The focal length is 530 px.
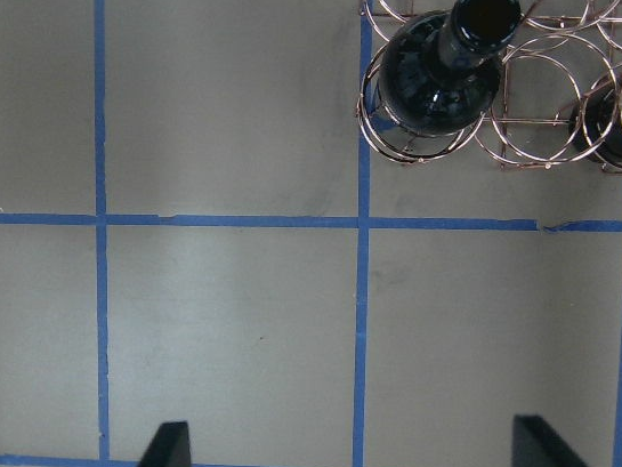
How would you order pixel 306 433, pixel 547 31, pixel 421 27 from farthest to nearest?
1. pixel 306 433
2. pixel 547 31
3. pixel 421 27

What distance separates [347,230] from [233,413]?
0.206 m

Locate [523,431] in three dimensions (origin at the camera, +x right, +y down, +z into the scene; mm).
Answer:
(55, 51, 137)

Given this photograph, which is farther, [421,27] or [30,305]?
[30,305]

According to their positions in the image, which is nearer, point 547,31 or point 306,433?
point 547,31

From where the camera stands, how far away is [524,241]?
47.2cm

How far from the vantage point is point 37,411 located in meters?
0.514

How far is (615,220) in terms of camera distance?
46.5 cm

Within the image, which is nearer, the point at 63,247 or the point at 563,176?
the point at 563,176

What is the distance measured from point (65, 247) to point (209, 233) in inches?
5.46

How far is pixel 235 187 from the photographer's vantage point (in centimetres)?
48.5

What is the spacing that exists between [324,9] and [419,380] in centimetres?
34.7

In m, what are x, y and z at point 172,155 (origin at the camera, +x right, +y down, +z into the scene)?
(-0.127, -0.072, 0.486)

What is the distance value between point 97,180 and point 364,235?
9.98 inches

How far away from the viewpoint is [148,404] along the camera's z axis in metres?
0.506

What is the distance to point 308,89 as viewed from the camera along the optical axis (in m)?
0.474

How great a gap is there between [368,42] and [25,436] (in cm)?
49.8

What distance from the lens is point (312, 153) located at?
47.8cm

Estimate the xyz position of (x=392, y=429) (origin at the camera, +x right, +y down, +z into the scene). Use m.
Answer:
(0.076, 0.183, 0.493)

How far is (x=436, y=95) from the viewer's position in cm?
29.4

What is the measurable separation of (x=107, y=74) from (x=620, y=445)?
58.0 cm

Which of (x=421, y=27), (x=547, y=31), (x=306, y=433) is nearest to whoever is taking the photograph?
(x=421, y=27)

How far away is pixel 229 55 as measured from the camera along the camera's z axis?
476 mm
